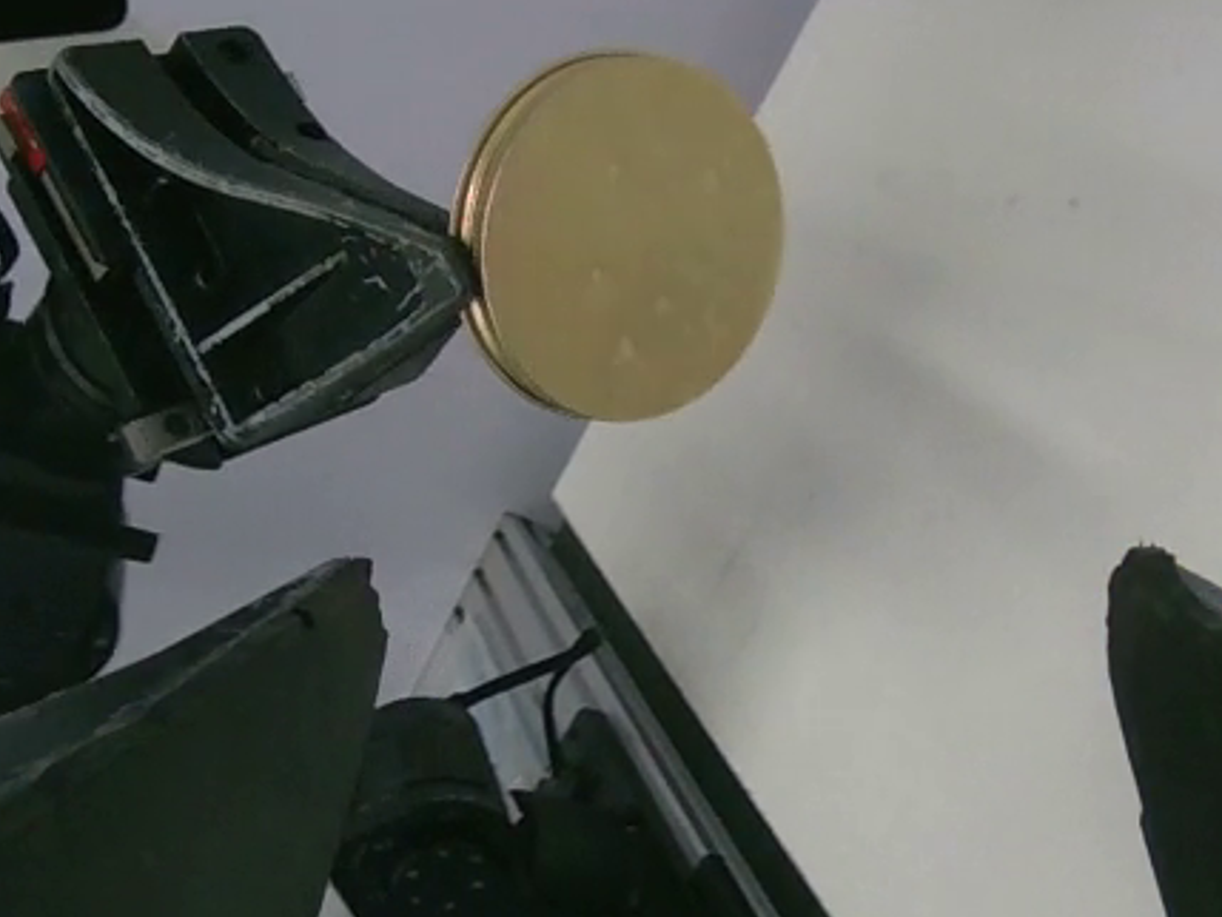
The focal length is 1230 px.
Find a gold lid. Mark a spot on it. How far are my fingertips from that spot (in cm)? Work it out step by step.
Where the fingertips would meet: pixel (744, 580), depth: about 14.9 cm
Gold lid: pixel (622, 209), depth: about 26.6 cm
Forward = object depth - fingertip depth = 26.6 - 14.9 = 11.7 cm
Right of the fingertips: about -2.7 cm
Down from the fingertips: about -6.6 cm
Total distance = sqrt(forward^2 + right^2 + down^2) = sqrt(11.7^2 + (-2.7)^2 + (-6.6)^2) = 13.7 cm
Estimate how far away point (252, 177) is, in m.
0.272
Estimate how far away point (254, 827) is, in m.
0.111
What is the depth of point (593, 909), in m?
0.521
